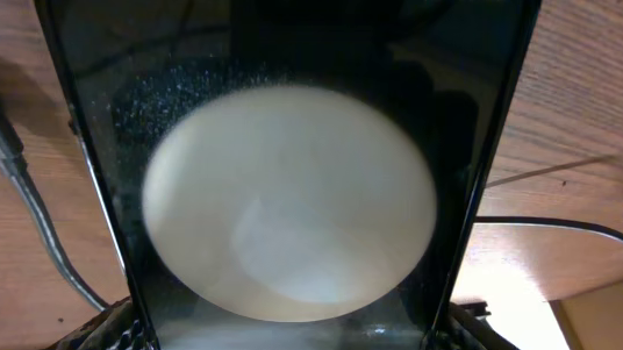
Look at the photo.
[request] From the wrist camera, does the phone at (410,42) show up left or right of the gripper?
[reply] Right, no doubt.
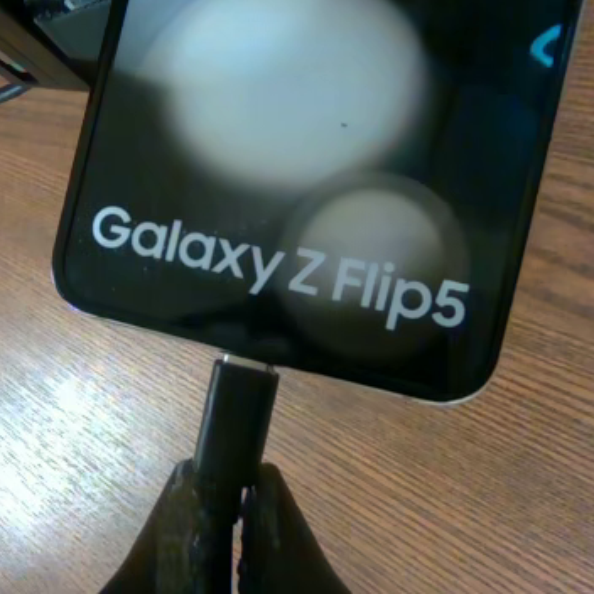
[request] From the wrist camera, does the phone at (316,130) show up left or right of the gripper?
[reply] Right, no doubt.
